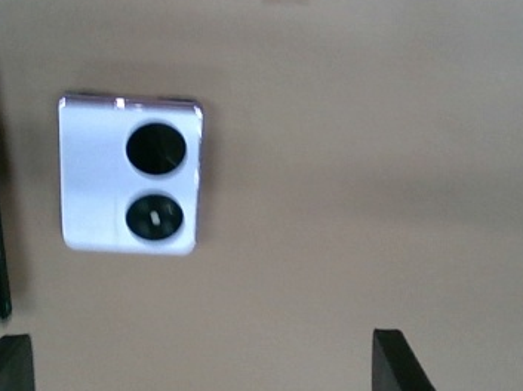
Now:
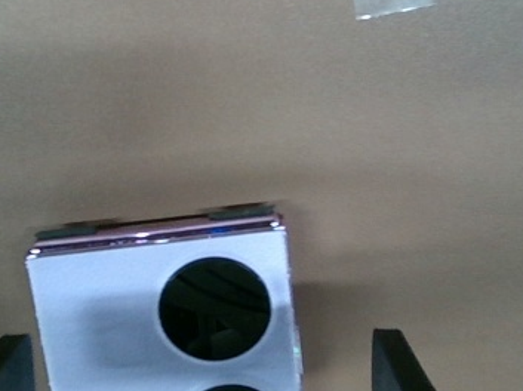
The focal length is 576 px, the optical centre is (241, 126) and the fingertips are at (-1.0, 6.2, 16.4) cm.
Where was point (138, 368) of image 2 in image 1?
[109, 173]
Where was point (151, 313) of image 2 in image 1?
[121, 144]
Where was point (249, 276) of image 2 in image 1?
[177, 134]
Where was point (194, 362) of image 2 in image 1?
[139, 175]
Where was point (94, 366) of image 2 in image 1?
[85, 168]
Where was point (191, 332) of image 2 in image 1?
[140, 158]
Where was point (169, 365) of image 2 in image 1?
[126, 175]
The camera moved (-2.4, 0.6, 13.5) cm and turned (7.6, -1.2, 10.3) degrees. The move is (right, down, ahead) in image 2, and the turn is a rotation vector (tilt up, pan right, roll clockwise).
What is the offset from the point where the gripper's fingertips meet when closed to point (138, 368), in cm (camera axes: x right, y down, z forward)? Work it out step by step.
Same point in image 1: (109, 173)
Lens distortion: small
Corrected for the turn = (109, 173) rotated by (-7.6, 1.2, -10.3) degrees = (136, 273)
Shift in y = 273 − 368 = -95 px
Pixels from centre = 273 − 126 = 147 px
Depth = (focal length × move down − pixels from centre × move ahead) ÷ shift = (576 × 0.6 − 147 × 13.5) ÷ (-95) = (345.6 − 1984.5) ÷ (-95) = -1638.9 ÷ (-95) = 17.3 cm
Right of the camera = (x − centre x) × depth ÷ focal length = (138 − 241) × 17.3 ÷ 576 = -3.1 cm
Down from the camera = (y − centre y) × depth ÷ focal length = (368 − 126) × 17.3 ÷ 576 = 7.3 cm
Offset = (right, down, depth) − fingertips = (-3.1, 7.3, 17.3) − (-1.0, 6.2, 16.4) = (-2.1, 1.1, 0.9) cm
If I closed now, would that point be between the fingertips? maybe
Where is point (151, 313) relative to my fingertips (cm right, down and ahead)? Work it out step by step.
Same point in image 1: (121, 144)
Lens distortion: small
Corrected for the turn = (121, 144) rotated by (-7.6, 1.2, -10.3) degrees = (144, 241)
Shift in y = 241 − 313 = -72 px
Pixels from centre = 241 − 126 = 115 px
Depth = (focal length × move down − pixels from centre × move ahead) ÷ shift = (576 × 0.6 − 115 × 13.5) ÷ (-72) = (345.6 − 1552.5) ÷ (-72) = -1206.9 ÷ (-72) = 16.8 cm
Right of the camera = (x − centre x) × depth ÷ focal length = (151 − 241) × 16.8 ÷ 576 = -2.6 cm
Down from the camera = (y − centre y) × depth ÷ focal length = (313 − 126) × 16.8 ÷ 576 = 5.5 cm
Offset = (right, down, depth) − fingertips = (-2.6, 5.5, 16.8) − (-1.0, 6.2, 16.4) = (-1.6, -0.7, 0.4) cm
If I closed now, would that point be between the fingertips? yes
